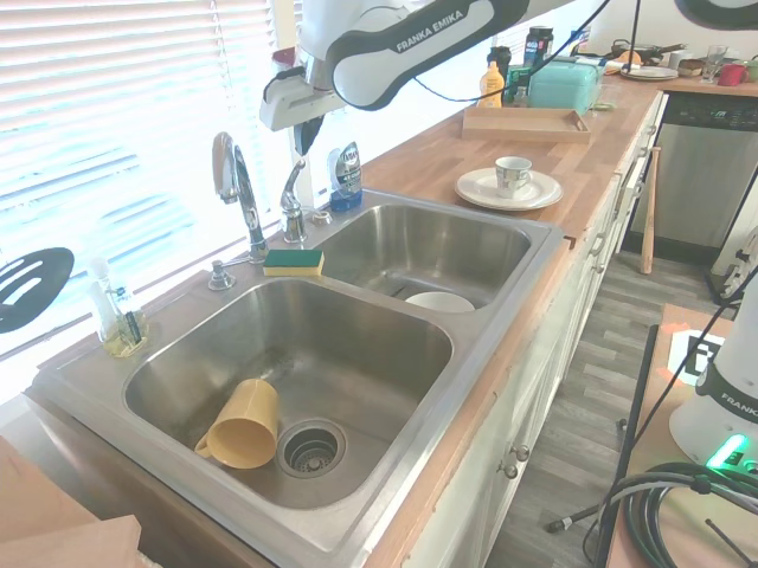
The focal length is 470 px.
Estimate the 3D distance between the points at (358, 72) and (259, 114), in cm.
22.4
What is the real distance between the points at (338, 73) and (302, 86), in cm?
14.5
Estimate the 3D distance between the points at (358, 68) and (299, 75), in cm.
16.8
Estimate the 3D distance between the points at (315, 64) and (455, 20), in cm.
24.3
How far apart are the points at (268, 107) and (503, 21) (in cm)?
36.2
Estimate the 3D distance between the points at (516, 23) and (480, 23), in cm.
4.4
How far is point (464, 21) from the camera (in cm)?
50.8
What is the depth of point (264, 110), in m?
0.71
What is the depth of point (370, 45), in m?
0.55
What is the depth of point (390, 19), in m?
0.59
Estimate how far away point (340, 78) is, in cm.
58.0
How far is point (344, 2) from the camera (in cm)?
60.2
